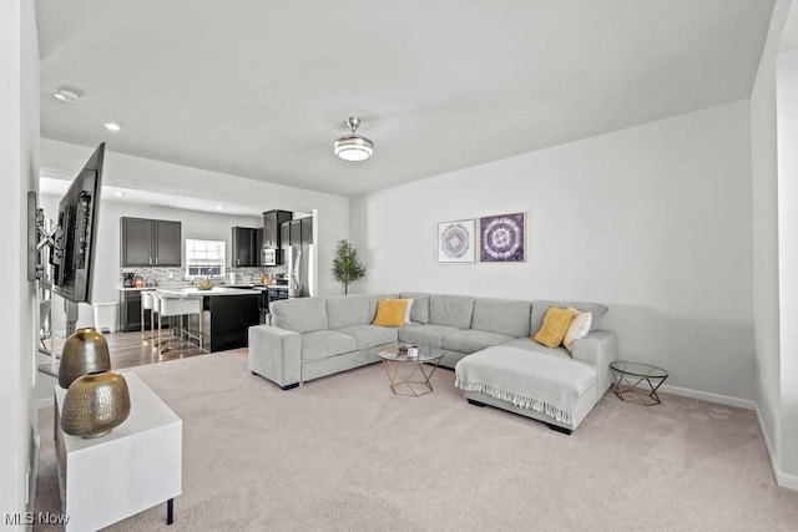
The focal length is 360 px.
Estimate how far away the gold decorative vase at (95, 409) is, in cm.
154.4
